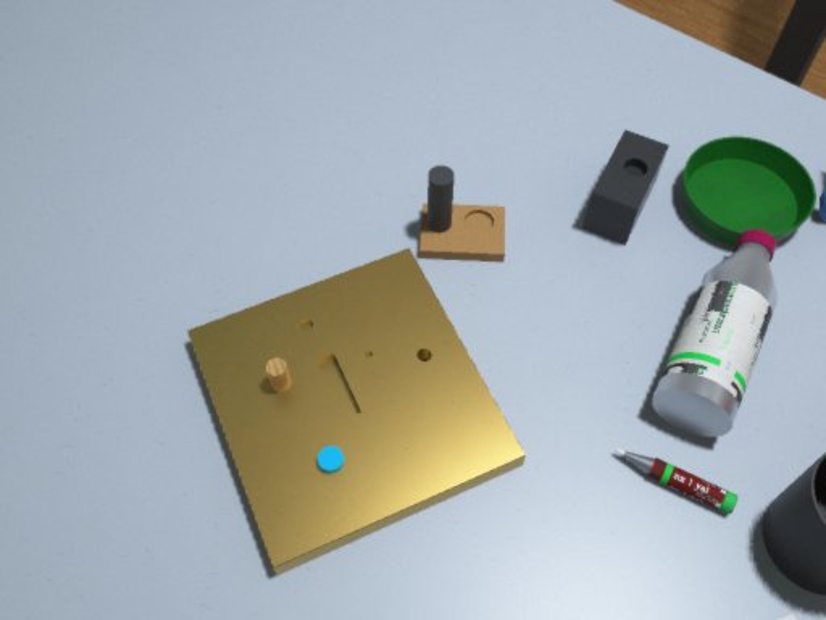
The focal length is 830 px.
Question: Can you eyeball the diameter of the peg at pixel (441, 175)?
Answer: approx. 21mm

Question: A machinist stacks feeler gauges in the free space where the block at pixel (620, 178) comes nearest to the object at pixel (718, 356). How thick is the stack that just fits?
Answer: approx. 72mm

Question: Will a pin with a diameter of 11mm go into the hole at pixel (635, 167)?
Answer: yes

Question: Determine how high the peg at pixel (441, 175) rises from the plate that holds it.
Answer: approx. 63mm

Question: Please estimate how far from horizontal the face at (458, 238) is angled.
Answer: approx. 1 degree

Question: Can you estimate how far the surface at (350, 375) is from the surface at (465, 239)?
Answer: approx. 164mm

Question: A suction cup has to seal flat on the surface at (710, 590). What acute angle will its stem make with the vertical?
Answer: approx. 0 degrees

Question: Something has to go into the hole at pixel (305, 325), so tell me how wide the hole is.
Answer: approx. 12mm

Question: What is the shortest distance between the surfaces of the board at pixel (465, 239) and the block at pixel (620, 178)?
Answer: approx. 69mm

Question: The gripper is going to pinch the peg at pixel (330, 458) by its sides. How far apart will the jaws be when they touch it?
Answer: approx. 18mm

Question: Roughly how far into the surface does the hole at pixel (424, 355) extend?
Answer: approx. 17mm

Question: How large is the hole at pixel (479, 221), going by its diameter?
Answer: approx. 26mm

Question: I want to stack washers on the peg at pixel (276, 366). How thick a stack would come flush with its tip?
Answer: approx. 27mm

